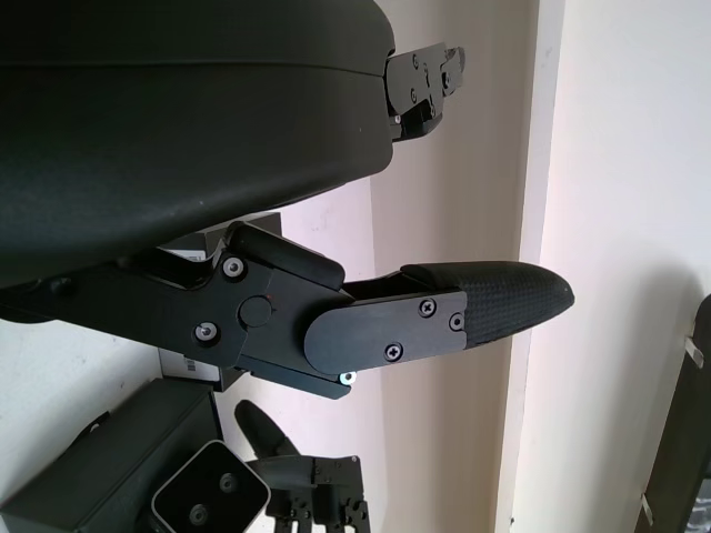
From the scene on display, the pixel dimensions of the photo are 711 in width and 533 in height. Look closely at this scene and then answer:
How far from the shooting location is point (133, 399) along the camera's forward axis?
0.217 metres

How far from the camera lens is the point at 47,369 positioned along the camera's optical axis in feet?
0.579

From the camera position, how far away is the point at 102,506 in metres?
0.161

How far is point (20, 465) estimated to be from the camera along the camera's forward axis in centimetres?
16.7

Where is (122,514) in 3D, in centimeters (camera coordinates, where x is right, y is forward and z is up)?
(-9.1, 17.0, -9.9)

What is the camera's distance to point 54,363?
18.0cm

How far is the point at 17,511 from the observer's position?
159mm

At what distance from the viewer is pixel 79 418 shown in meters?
0.192

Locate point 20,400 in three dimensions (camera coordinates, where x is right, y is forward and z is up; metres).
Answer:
(-0.129, 0.166, -0.053)

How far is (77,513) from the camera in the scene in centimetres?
15.7

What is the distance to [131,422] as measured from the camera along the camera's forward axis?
20.1cm
